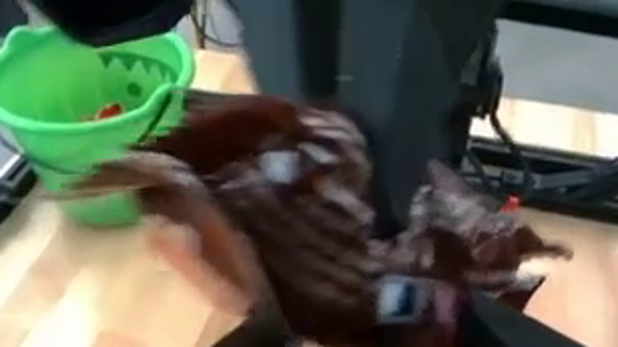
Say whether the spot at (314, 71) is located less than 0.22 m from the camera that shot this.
Yep
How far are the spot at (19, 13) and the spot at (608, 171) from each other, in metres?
roughly 2.516 m
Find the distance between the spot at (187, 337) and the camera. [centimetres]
About 48.9 cm.
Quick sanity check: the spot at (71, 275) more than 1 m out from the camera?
Nope
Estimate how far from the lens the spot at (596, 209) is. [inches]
Depth: 23.1 in.
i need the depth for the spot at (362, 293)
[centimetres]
Somewhere near 9.0 cm.
